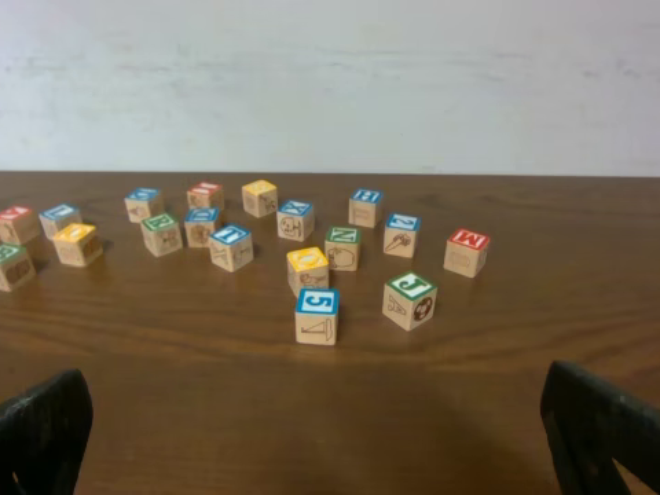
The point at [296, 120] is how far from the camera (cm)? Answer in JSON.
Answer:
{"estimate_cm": 58.2}
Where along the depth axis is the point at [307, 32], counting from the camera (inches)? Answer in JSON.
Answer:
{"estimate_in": 20.8}
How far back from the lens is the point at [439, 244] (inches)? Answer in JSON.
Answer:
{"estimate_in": 18.3}
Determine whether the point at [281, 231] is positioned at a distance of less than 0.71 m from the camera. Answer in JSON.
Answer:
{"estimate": true}
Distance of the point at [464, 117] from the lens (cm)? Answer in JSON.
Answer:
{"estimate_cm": 57.4}
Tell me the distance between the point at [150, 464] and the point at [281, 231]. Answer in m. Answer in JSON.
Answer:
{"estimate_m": 0.262}
